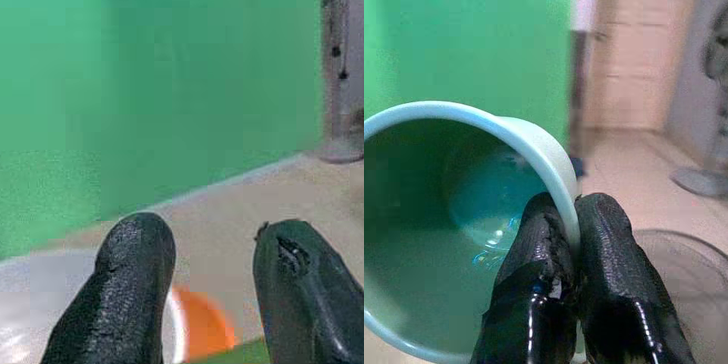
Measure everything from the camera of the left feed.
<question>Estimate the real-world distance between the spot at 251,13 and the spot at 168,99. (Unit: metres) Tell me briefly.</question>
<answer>The distance is about 0.116 m.</answer>
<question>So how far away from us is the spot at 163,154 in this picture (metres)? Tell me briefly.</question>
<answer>Somewhere near 0.459 m.</answer>
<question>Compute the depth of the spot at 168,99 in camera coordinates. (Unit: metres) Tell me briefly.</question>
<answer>The camera is 0.442 m from the spot at 168,99.</answer>
